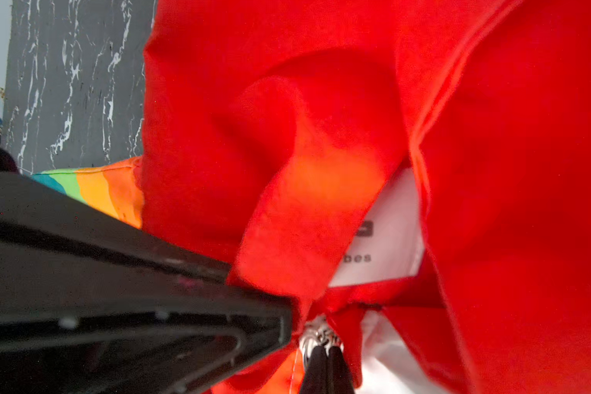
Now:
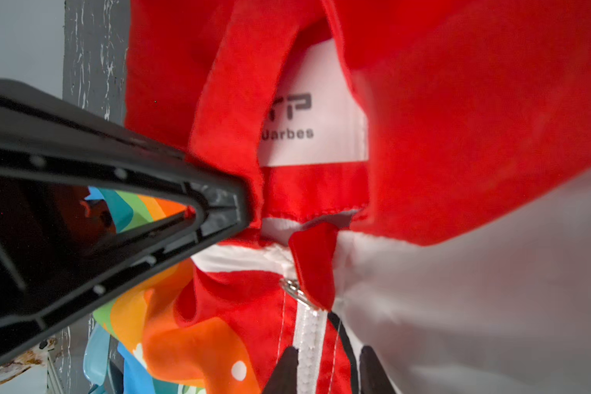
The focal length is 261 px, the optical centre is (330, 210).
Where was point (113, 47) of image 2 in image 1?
[75, 50]
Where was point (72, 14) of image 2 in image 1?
out of view
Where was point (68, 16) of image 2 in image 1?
out of view
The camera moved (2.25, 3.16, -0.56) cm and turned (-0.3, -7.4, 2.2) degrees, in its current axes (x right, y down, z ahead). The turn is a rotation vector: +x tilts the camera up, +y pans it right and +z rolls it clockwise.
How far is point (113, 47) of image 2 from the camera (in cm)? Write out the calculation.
Same point in image 1: (75, 50)
Lens distortion: small, but non-square pixels can throw off triangulation
Estimated depth: about 29.6 cm
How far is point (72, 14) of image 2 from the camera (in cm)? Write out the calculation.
Same point in image 1: out of view, so can't triangulate
Estimated depth: about 40.4 cm
